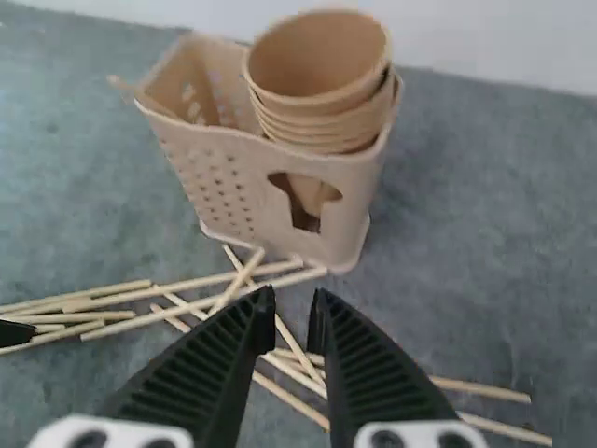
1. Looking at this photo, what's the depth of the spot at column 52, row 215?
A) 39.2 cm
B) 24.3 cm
A) 39.2 cm
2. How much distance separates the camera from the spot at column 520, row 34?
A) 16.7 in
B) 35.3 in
A) 16.7 in
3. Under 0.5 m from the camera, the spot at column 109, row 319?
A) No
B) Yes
B) Yes
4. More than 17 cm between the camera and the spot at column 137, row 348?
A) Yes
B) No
A) Yes
